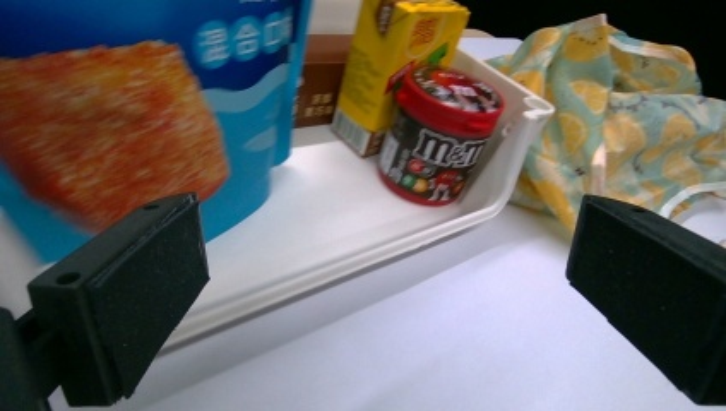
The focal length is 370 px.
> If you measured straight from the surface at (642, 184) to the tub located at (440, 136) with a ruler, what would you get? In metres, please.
0.188 m.
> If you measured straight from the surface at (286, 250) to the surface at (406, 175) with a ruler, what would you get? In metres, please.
0.093 m.
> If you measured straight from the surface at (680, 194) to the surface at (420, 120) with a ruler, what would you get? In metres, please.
0.242 m.
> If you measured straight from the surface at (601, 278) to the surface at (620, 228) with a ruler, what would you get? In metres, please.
0.013 m.
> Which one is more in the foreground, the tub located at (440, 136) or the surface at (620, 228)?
The surface at (620, 228).
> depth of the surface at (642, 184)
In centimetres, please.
28.9 cm.
